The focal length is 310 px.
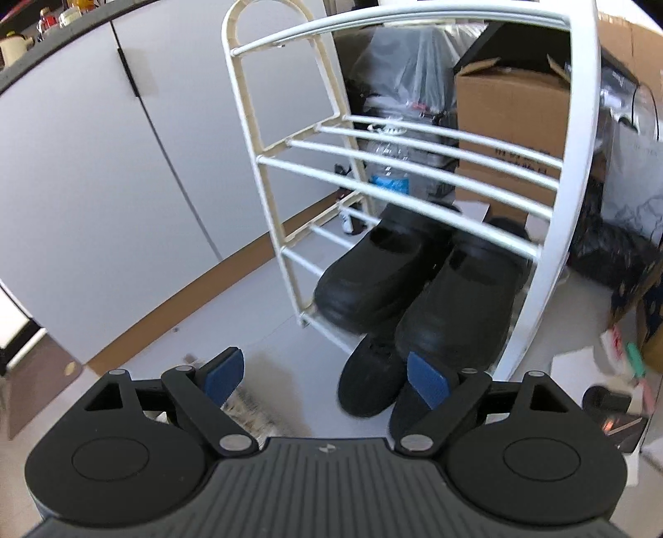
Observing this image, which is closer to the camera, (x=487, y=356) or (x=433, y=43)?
(x=487, y=356)

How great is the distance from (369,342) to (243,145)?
0.508m

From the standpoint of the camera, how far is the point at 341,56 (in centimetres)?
79.8

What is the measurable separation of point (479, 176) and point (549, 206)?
182mm

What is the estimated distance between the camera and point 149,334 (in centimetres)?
71.6

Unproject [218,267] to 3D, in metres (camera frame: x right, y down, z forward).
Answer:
(-0.282, -0.031, 0.759)

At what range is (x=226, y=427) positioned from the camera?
0.199ft

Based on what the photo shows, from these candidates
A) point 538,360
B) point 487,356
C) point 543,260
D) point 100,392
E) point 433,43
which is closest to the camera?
point 100,392

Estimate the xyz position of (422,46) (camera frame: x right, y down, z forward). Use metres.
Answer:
(0.247, -0.605, 0.592)

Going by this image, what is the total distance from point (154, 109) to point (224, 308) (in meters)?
0.518

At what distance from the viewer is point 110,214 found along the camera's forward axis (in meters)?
0.516

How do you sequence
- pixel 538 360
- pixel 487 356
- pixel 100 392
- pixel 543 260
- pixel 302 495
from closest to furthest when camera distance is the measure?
pixel 302 495 < pixel 100 392 < pixel 543 260 < pixel 487 356 < pixel 538 360

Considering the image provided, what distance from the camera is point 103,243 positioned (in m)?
0.531

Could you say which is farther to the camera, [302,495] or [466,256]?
[466,256]

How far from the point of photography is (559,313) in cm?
52.8

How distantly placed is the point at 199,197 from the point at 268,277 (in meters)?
0.287

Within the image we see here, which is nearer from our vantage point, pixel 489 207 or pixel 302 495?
pixel 302 495

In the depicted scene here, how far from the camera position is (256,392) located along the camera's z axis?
573 mm

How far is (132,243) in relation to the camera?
57.8 centimetres

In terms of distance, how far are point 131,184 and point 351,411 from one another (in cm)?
60.3

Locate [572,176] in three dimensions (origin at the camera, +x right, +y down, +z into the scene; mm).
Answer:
(149, -62, 133)

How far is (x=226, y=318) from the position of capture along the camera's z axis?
0.738 m

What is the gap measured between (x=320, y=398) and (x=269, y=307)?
10.96 inches
